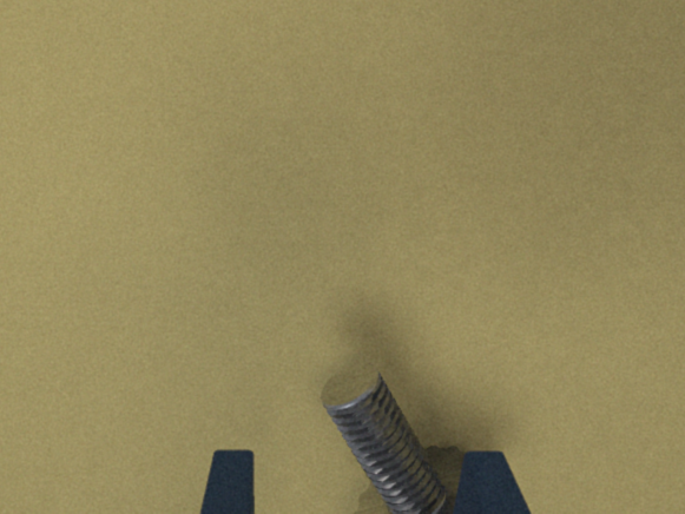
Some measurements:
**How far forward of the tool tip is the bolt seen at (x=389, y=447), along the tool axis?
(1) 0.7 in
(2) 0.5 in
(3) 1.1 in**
3

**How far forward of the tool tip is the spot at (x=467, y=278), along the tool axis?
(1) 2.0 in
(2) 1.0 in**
1

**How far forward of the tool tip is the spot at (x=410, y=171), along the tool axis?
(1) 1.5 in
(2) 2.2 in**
2

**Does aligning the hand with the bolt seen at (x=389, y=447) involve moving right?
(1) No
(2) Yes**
2

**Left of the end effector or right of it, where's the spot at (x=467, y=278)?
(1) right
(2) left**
1

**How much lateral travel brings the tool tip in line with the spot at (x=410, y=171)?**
0.6 in to the right

